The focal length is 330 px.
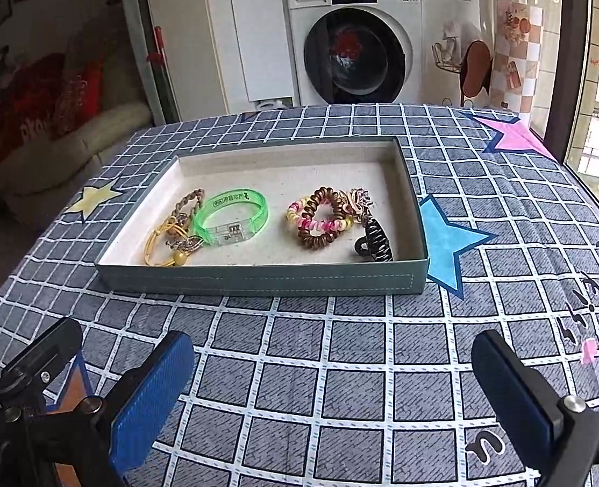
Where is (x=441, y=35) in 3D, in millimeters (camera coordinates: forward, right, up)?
(1164, 609, 931)

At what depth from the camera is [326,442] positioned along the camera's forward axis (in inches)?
6.60

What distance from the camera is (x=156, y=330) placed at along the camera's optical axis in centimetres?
24.8

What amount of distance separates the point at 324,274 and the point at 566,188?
0.333 m

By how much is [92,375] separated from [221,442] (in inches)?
5.17

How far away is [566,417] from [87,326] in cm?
33.2

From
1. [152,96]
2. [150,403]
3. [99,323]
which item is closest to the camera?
[150,403]

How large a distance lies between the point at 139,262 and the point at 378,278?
9.33 inches

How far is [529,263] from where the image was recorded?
23.5 cm

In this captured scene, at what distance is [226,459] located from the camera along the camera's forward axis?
16.5cm

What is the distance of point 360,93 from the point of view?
1317 mm

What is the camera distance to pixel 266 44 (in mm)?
1351

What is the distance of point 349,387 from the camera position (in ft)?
0.629

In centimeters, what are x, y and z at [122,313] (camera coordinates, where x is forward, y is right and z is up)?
(26.5, -16.2, -6.3)

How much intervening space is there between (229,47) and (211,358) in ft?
4.757

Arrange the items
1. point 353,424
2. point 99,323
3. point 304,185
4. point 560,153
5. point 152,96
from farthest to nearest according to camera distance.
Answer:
point 152,96, point 560,153, point 304,185, point 99,323, point 353,424

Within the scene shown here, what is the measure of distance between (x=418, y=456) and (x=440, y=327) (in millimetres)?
93

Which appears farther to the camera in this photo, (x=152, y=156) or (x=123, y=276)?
(x=152, y=156)

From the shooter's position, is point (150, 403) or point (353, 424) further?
point (353, 424)

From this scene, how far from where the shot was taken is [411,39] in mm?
1198

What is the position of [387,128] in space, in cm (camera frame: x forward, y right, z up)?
(46.9, 13.1, 17.5)

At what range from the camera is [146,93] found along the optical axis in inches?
50.71

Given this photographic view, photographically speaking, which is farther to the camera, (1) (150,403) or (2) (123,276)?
(2) (123,276)
